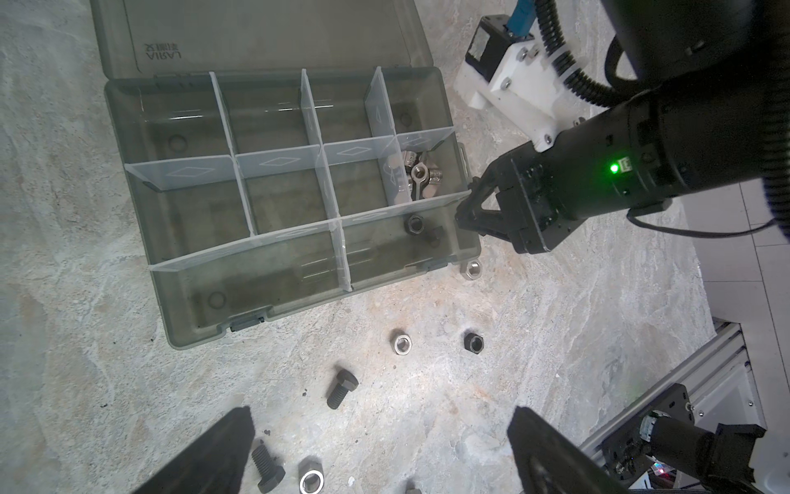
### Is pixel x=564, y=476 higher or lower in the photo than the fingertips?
Pixel x=564, y=476 is lower in the photo.

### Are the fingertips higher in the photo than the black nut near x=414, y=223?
No.

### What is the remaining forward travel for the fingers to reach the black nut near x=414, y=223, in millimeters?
250 mm in the pointing direction.

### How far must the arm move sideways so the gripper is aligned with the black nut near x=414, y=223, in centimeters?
That's 4 cm to the right.

